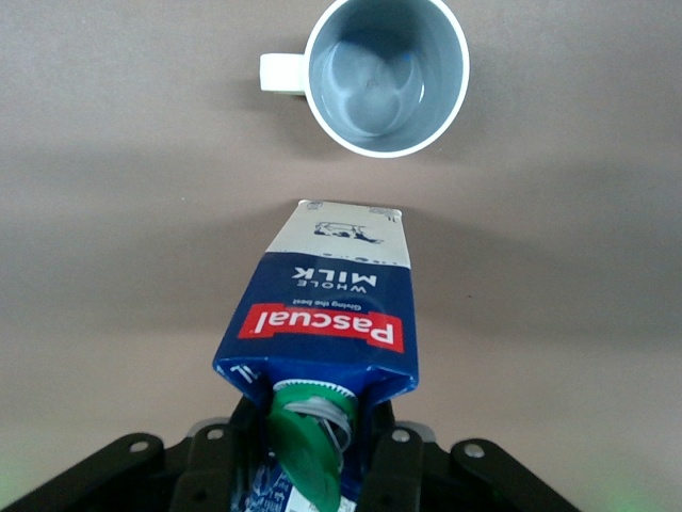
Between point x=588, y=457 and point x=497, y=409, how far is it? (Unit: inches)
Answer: 4.8
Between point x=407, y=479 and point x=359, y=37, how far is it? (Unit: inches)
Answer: 10.8
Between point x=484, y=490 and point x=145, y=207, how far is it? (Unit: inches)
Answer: 12.2
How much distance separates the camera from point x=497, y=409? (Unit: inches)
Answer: 15.6
